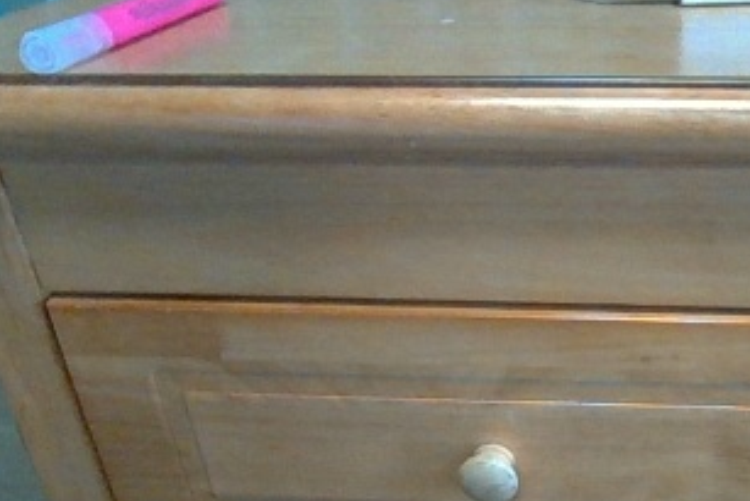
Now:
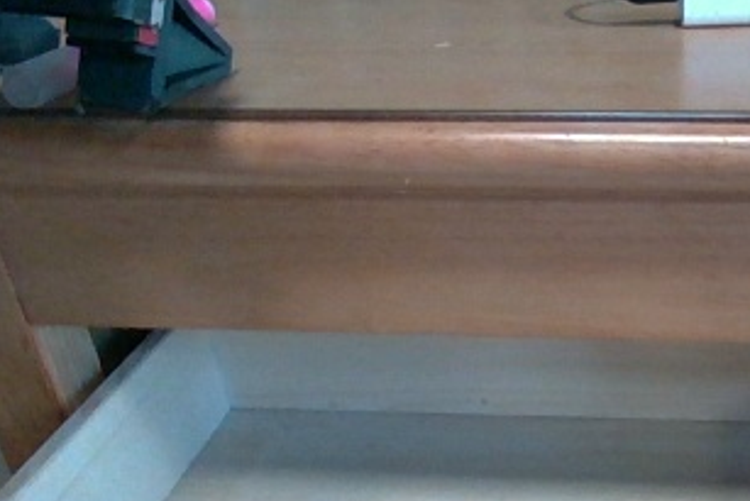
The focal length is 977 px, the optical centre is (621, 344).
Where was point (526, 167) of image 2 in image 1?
[529, 131]
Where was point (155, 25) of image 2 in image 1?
moved
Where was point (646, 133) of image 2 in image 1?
[645, 98]
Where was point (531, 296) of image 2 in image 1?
[533, 261]
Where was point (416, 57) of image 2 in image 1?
[421, 31]
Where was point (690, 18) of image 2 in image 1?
out of view
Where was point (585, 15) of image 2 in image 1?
out of view
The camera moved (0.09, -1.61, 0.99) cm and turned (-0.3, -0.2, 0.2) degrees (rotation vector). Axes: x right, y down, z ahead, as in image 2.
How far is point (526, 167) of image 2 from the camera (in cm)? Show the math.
In image 1: (529, 131)
Lens distortion: small
Corrected for the turn = (529, 131) rotated by (0.3, 0.2, -0.2) degrees = (532, 126)
Shift in y = 126 - 167 = -41 px
Pixels from centre = 126 - 344 = -218 px
Depth = (focal length * move down - pixels from centre * move ahead) / shift = (977 * (-1.61) - (-218) * 0.99) / (-41) = (-1572.97 - (-215.82)) / (-41) = -1357.15 / (-41) = 33.1 cm
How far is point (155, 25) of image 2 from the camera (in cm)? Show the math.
In image 1: it moved, so can't triangulate
Depth by eye ≈ 30.3 cm
